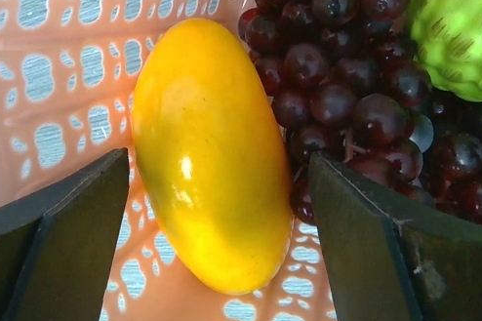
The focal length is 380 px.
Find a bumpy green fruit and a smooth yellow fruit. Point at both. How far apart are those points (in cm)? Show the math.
Bumpy green fruit: pixel (474, 11), depth ~ 12.6 cm
Smooth yellow fruit: pixel (210, 149), depth ~ 13.7 cm
Gap across the image ~ 10.0 cm
Depth gap = 13.7 - 12.6 = 1.1 cm
Straight-line distance = sqrt(gap across the image**2 + depth gap**2) = sqrt(10.0**2 + 1.1**2) = 10.1 cm
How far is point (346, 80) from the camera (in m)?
0.152
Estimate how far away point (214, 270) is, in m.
0.150
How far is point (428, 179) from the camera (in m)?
0.168
